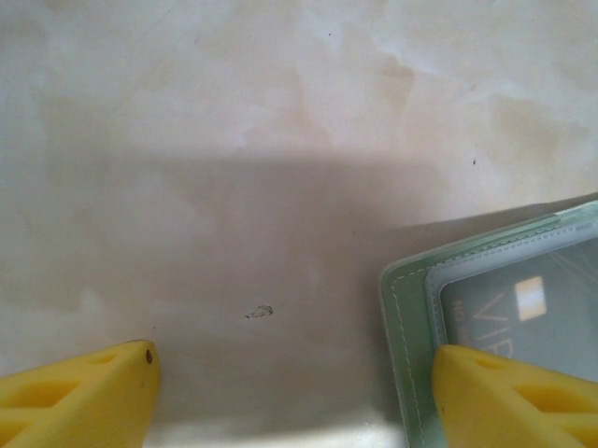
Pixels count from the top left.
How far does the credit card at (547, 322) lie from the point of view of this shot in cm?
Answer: 10.1
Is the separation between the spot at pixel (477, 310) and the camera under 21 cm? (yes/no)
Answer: yes
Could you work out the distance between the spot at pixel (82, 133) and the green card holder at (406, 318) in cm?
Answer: 9.5
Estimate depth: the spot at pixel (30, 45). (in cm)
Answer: 8.7
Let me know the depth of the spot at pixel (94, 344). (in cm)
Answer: 9.5
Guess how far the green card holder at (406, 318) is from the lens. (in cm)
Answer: 9.6
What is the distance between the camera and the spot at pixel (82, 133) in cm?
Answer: 9.0
